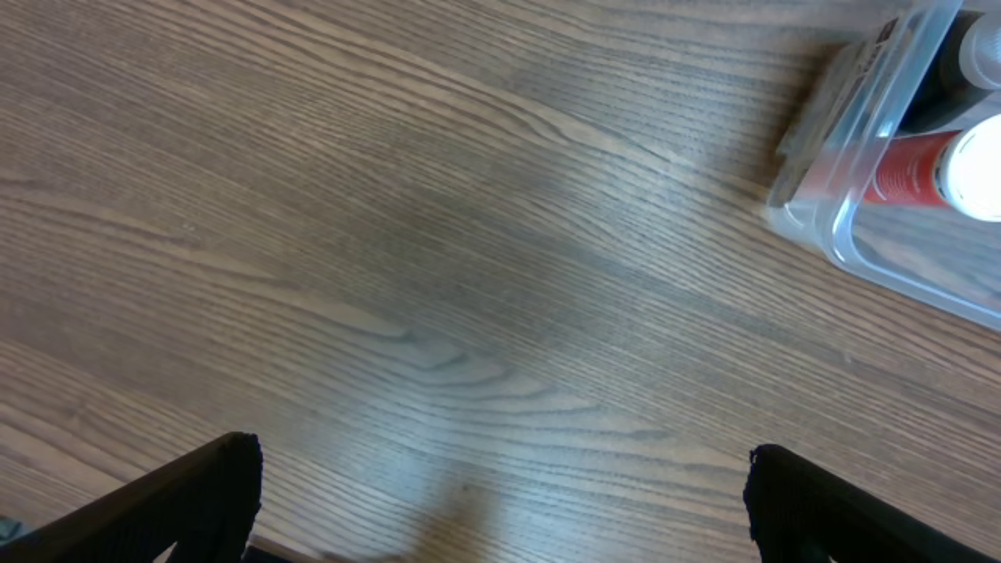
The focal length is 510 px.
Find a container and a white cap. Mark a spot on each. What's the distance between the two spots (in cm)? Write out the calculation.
Container: pixel (918, 249), depth: about 29.9 cm
White cap: pixel (972, 158), depth: about 16.2 cm
Offset in the image plane: about 9.8 cm
Depth offset = 29.9 - 16.2 = 13.7 cm
Distance = sqrt(offset in the image plane^2 + depth offset^2) = sqrt(9.8^2 + 13.7^2) = 16.8 cm
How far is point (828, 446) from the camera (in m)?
0.33
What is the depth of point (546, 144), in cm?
30.4
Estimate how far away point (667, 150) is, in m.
0.30
